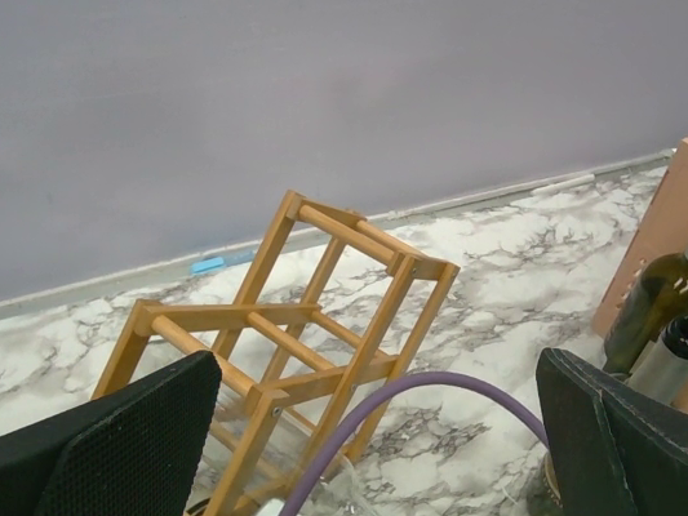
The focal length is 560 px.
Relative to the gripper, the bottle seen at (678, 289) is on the right.
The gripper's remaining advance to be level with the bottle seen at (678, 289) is 225 mm.
